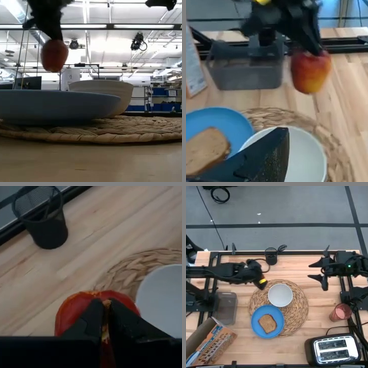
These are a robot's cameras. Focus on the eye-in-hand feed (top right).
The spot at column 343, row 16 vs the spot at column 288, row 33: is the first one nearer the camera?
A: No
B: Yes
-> A
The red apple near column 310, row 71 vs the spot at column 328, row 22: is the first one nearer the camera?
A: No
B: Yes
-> B
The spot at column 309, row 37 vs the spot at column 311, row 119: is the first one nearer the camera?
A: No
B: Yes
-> B
